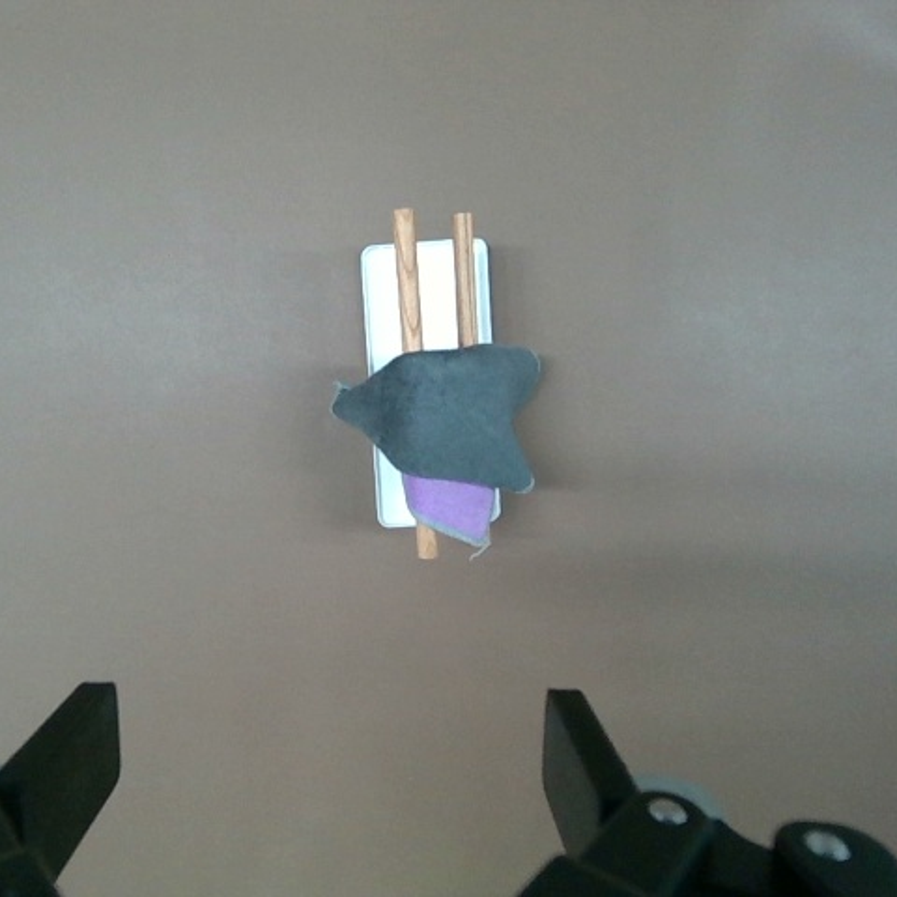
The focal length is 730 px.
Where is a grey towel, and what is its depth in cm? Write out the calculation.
Location: (438, 410)
Opposite edges: (431, 477), (438, 352)
Span in the image = sqrt((438 - 431)^2 + (477 - 352)^2) = 125 px
True span: about 8.5 cm
Distance = focal length * true span / span in the image = 730 * 8.5 / 125 = 49.6 cm
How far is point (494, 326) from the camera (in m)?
0.618
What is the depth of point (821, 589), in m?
0.628
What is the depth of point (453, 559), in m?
0.639
